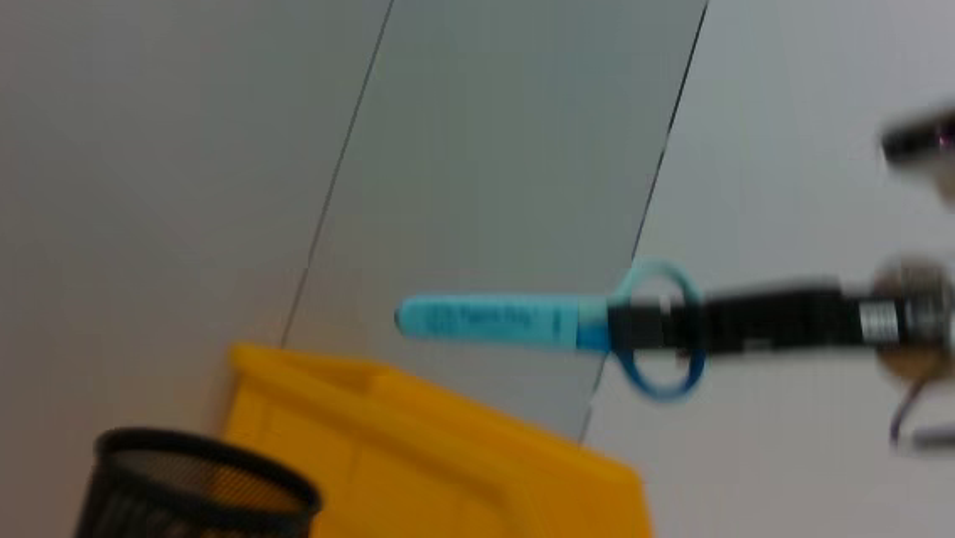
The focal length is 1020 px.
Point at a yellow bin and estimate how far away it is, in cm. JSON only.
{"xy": [410, 461], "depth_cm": 47.6}
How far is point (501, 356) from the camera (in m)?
0.768
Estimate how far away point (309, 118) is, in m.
0.565
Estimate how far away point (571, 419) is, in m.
0.872
